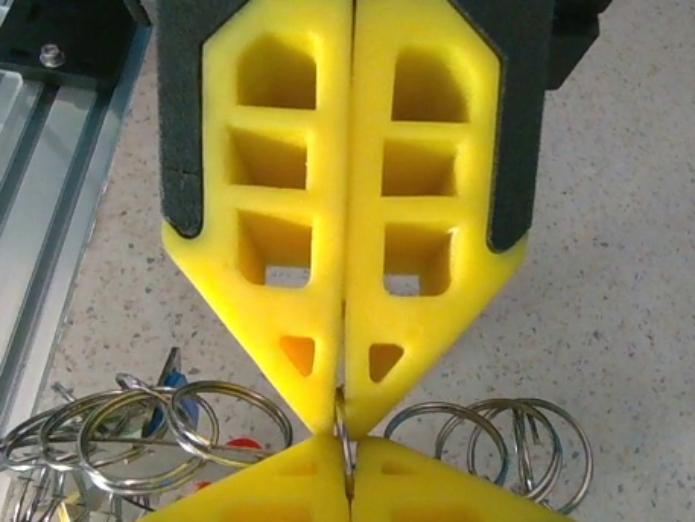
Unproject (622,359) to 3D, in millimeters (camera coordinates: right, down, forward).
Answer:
(153, 55, 333)

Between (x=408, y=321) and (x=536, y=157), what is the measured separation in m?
0.029

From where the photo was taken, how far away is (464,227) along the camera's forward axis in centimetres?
8.2

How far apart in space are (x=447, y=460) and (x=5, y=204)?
254 millimetres

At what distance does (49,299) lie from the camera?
28.1 cm

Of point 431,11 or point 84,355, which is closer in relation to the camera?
point 431,11

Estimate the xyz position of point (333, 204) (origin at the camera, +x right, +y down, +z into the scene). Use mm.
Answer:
(-2, -8, 81)

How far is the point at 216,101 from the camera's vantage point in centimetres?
7.9

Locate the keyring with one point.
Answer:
(341, 420)

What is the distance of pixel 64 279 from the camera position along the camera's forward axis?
28.7cm

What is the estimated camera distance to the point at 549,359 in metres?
0.323

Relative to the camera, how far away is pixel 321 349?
3.31 inches

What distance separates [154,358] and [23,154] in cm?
13.7

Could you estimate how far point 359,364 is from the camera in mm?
85

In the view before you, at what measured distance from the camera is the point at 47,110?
0.331m

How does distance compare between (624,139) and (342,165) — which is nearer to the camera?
(342,165)

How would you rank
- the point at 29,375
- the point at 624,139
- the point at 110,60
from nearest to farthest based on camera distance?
the point at 29,375 < the point at 110,60 < the point at 624,139

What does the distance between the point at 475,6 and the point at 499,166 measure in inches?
0.84
